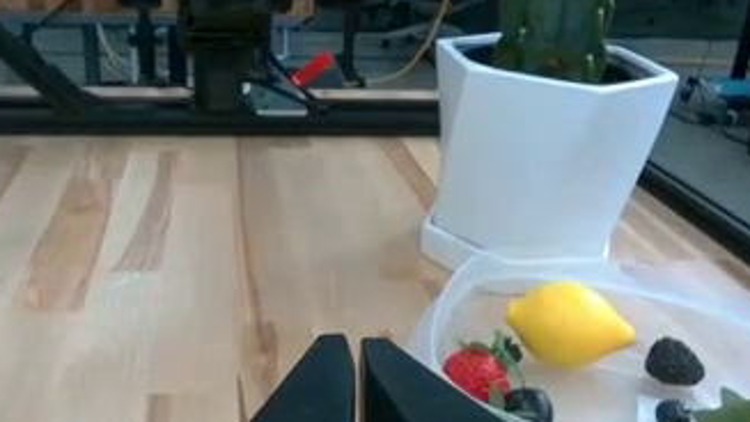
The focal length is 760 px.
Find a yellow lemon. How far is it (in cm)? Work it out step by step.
Pixel: (567, 324)
Edge pixels: (527, 345), (609, 304)
Size in the image = √((609 - 527)² + (345 - 304)²) = 92 px
Physical size ≈ 4.7 cm
Distance = focal length · physical size / size in the image = 760 · 4.7 / 92 = 38.8 cm
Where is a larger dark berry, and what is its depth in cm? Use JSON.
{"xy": [675, 365], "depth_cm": 37.3}
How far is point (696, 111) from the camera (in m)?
3.986
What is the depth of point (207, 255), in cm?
50.3
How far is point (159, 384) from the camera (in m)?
0.374
